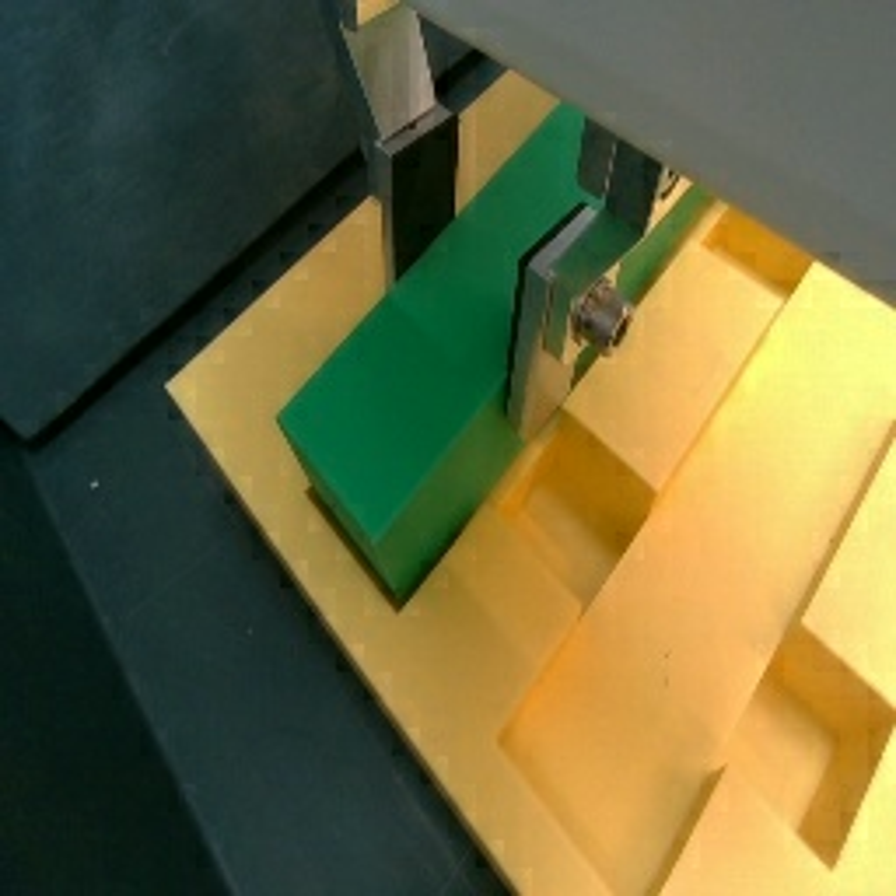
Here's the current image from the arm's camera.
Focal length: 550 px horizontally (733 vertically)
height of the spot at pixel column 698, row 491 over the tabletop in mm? 43 mm
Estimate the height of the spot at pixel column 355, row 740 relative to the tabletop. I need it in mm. 0 mm
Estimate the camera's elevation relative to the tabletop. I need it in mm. 185 mm
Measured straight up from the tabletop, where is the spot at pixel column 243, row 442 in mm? 52 mm
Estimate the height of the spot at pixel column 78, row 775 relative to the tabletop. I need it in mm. 35 mm
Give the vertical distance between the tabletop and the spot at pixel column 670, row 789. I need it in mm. 42 mm
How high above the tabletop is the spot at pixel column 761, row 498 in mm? 42 mm
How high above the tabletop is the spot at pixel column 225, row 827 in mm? 0 mm
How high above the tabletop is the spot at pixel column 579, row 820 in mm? 42 mm
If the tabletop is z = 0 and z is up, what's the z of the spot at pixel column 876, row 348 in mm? 43 mm
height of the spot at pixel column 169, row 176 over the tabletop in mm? 36 mm
